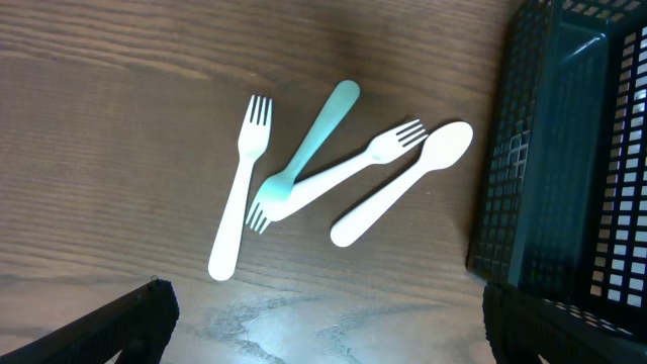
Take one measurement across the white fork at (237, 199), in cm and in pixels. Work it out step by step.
Actual size ≈ 16.6 cm
Edges: (216, 279), (264, 98)
Size in pixels = √((264 - 216)² + (279 - 98)²) = 187 px
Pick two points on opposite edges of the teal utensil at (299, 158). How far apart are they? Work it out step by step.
Actual size ≈ 16.0 cm
Edges: (250, 224), (356, 84)
Size in pixels = √((356 - 250)² + (224 - 84)²) = 176 px
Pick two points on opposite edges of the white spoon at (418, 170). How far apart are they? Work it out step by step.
Actual size ≈ 16.2 cm
Edges: (338, 245), (468, 125)
Size in pixels = √((468 - 338)² + (245 - 125)²) = 177 px
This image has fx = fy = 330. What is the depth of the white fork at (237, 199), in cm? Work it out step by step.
Distance = focal length × actual size / size in pixels = 330 × 16.6 / 187 = 29.3 cm
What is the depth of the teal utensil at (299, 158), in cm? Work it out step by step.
Distance = focal length × actual size / size in pixels = 330 × 16.0 / 176 = 30.0 cm
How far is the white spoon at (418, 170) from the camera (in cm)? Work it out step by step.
Distance = focal length × actual size / size in pixels = 330 × 16.2 / 177 = 30.2 cm
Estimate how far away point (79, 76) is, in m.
0.292
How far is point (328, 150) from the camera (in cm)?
29.9
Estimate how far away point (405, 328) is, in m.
0.288
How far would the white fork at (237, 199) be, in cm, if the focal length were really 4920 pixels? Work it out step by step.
Distance = focal length × actual size / size in pixels = 4920 × 16.6 / 187 = 436.7 cm
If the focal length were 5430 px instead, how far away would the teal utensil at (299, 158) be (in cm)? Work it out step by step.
Distance = focal length × actual size / size in pixels = 5430 × 16.0 / 176 = 493.6 cm
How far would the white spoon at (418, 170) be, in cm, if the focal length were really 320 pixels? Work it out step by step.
Distance = focal length × actual size / size in pixels = 320 × 16.2 / 177 = 29.3 cm
